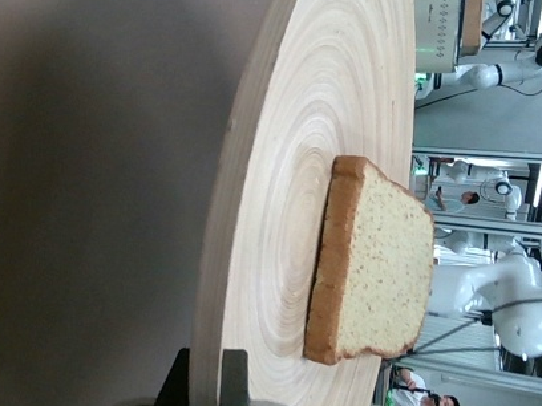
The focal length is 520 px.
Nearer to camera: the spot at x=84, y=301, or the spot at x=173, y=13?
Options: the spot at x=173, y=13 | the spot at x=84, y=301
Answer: the spot at x=84, y=301
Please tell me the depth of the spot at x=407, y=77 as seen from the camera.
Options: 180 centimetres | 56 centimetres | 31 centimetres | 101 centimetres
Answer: 31 centimetres
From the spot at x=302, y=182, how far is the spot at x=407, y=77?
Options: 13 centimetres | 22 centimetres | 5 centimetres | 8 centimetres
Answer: 13 centimetres
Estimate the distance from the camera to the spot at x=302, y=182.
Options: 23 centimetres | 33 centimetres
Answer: 23 centimetres
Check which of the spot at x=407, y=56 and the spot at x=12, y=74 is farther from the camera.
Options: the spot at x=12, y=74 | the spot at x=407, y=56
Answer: the spot at x=407, y=56
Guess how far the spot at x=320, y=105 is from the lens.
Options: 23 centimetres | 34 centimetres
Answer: 23 centimetres
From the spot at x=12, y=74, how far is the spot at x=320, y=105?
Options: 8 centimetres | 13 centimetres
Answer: 13 centimetres
